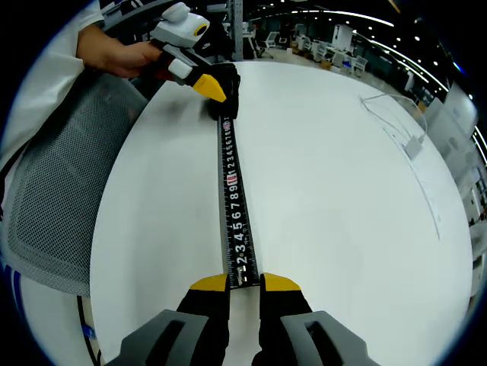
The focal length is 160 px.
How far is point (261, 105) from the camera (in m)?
0.260
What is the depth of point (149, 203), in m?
0.160
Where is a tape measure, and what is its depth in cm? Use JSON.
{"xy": [239, 255], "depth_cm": 12.7}
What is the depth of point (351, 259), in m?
0.132
